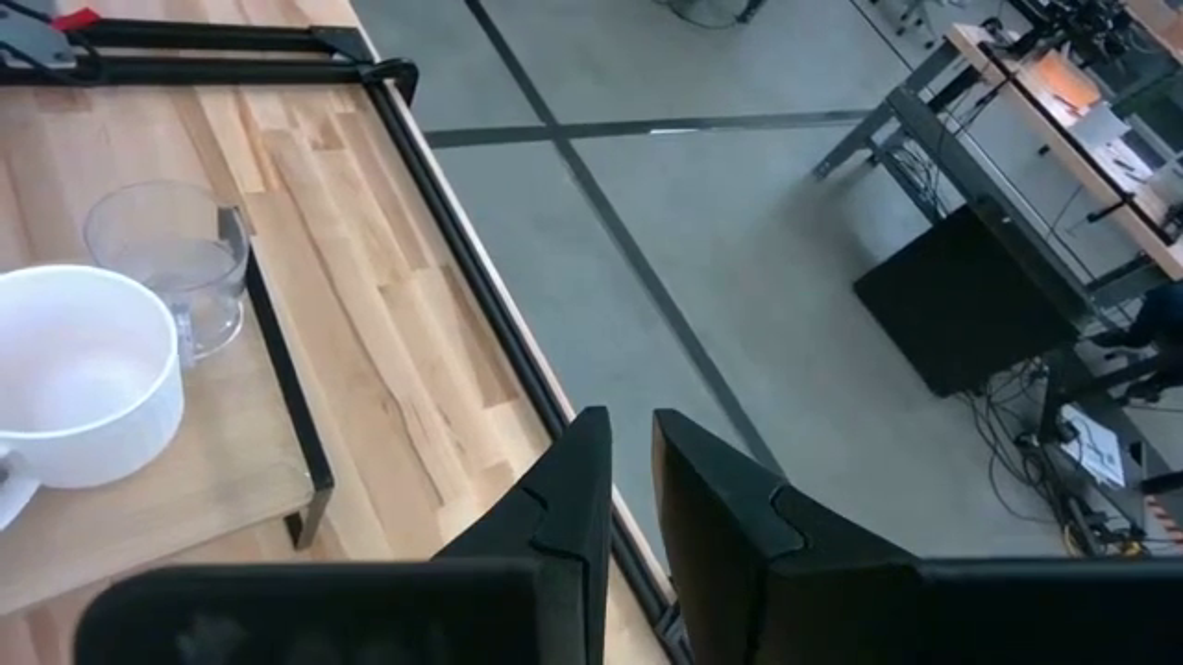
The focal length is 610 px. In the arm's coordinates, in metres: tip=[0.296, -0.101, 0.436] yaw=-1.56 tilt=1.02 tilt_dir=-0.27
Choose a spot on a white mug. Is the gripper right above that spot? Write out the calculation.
White mug: pixel (93, 396)
Going straight down, the gripper lands at: (352, 658)
Gap right in the image: about -0.166 m
Gap up in the image: about 0.091 m
Image right, in the arm's axes = (cos(yaw), sin(yaw)) = (cos(-1.56), sin(-1.56)) = (0.011, -1.000)
Image up, in the arm's axes = (-sin(yaw), cos(yaw)) = (1.000, 0.011)
Move = gap right * image right + gap up * image up = -0.166 * (0.011, -1.000) + 0.091 * (1.000, 0.011) = (0.089, 0.167) m
New position = tip + move = (0.296, -0.101) + (0.089, 0.167) = (0.385, 0.066) m
Length of the move = sqrt(0.089^2 + 0.167^2) = 0.189 m
Lined up (within 0.02 m)? 0.189 >= 0.02, so no
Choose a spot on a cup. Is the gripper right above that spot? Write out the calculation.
Cup: pixel (161, 237)
Going straight down, the gripper lands at: (352, 658)
Gap right in the image: about -0.173 m
Gap up in the image: about 0.195 m
Image right, in the arm's axes = (cos(yaw), sin(yaw)) = (cos(-1.56), sin(-1.56)) = (0.011, -1.000)
Image up, in the arm's axes = (-sin(yaw), cos(yaw)) = (1.000, 0.011)
Move = gap right * image right + gap up * image up = -0.173 * (0.011, -1.000) + 0.195 * (1.000, 0.011) = (0.193, 0.175) m
New position = tip + move = (0.296, -0.101) + (0.193, 0.175) = (0.489, 0.074) m
Length of the move = sqrt(0.193^2 + 0.175^2) = 0.261 m
Lined up (within 0.02 m)? 0.261 >= 0.02, so no
